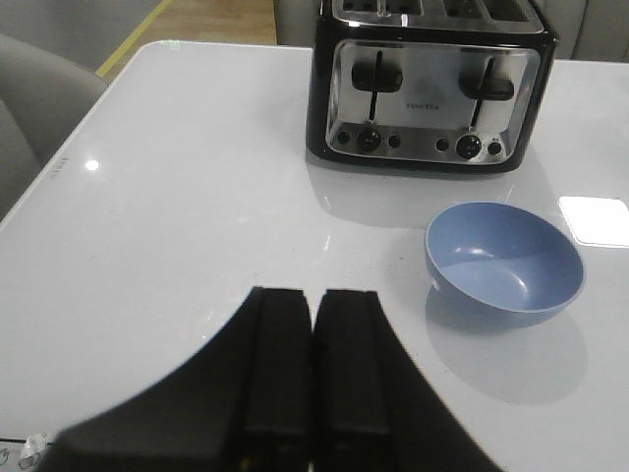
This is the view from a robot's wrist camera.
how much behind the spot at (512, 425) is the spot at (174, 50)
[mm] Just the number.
494
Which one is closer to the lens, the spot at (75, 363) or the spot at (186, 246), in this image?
spot at (75, 363)
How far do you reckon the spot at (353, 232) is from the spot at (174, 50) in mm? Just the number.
544
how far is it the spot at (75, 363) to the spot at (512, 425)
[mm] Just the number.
347
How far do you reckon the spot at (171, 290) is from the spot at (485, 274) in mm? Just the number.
302
